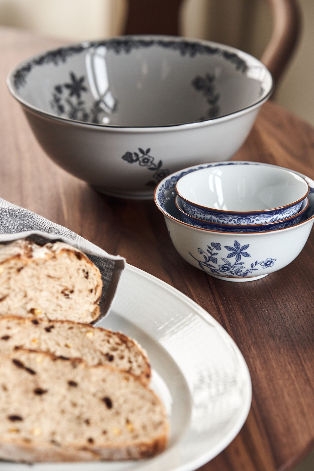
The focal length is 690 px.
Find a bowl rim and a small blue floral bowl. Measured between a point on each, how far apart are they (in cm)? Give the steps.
Bowl rim: at (146, 128), depth ≈ 57.4 cm
Small blue floral bowl: at (242, 194), depth ≈ 60.3 cm
Difference in the image plane ≈ 9.9 cm
Depth difference = 60.3 - 57.4 = 2.9 cm
Distance = √(difference in the image plane² + depth difference²) = √(9.9² + 2.9²) = 10.3 cm
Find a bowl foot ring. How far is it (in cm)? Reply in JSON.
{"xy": [238, 279], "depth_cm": 55.3}
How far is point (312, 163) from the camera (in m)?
0.720
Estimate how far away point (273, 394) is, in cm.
46.3
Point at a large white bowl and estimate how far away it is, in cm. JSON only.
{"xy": [139, 106], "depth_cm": 77.9}
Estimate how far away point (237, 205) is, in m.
0.603
